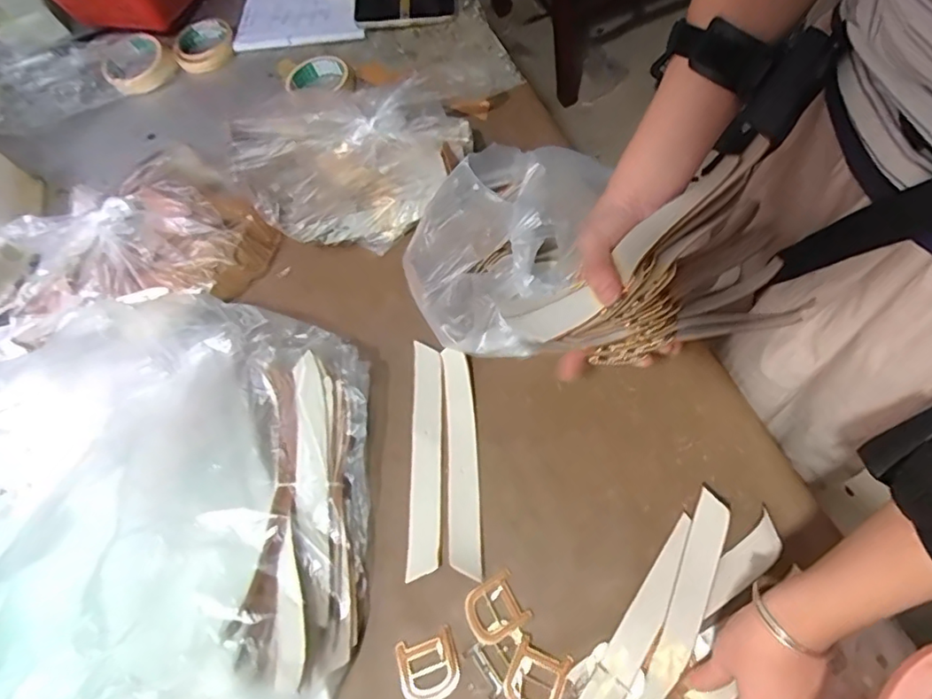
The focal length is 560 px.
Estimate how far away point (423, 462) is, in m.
0.555
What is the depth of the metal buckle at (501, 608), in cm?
49.2
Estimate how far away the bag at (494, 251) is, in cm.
57.9
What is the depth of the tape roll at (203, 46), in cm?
86.7
